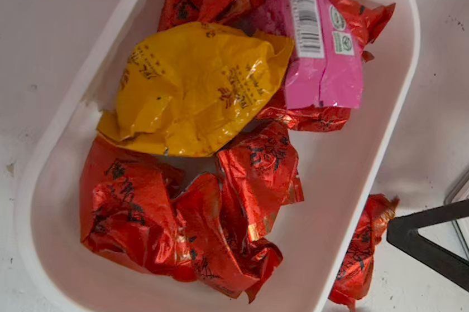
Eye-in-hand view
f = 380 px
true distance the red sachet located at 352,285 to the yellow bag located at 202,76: 17.7 centimetres
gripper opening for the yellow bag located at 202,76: 7.0 centimetres
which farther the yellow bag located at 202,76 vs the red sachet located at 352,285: The red sachet
